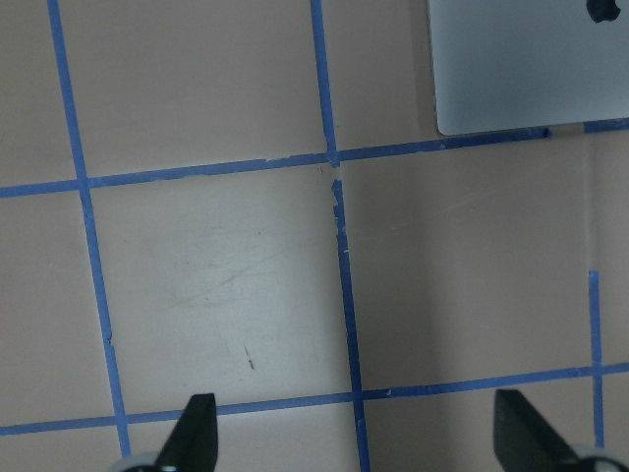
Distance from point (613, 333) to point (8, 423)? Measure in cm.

62.1

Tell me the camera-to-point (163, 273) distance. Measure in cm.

44.8

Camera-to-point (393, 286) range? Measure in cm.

44.8

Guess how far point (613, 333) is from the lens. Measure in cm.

45.2

